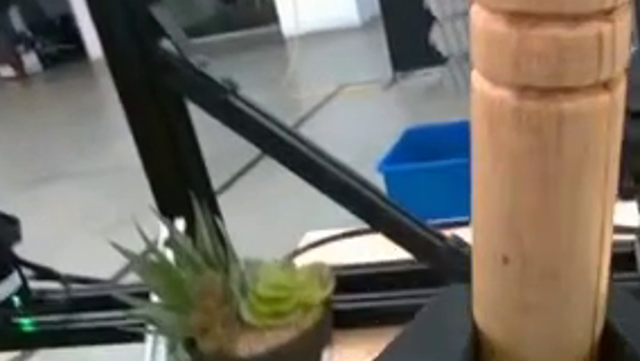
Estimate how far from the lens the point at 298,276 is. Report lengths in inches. It's roughly 20.4 inches from the lens.
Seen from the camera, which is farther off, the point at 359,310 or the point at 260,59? That's the point at 260,59.
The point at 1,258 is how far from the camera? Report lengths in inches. Maybe 28.0 inches.
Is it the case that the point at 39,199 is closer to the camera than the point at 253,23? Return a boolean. true
